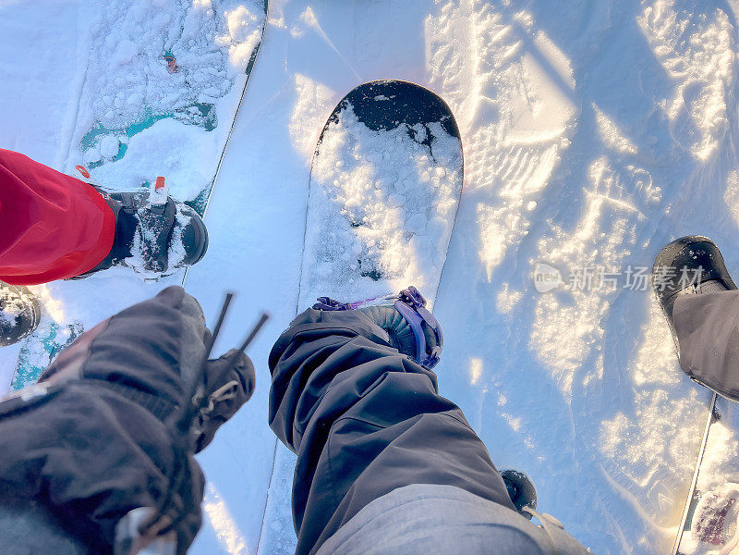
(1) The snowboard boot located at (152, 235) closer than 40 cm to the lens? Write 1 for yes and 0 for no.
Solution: 0
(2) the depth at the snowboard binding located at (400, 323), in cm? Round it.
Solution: The camera is 94 cm from the snowboard binding located at (400, 323).
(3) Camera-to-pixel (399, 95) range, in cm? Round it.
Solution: I'd estimate 102 cm.
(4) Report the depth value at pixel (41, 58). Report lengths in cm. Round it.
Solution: 103 cm or so.
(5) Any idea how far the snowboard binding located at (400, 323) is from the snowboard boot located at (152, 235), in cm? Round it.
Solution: Around 49 cm.
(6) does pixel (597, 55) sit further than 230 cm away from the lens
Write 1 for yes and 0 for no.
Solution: 0
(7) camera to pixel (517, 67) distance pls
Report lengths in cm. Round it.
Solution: Estimated at 99 cm.
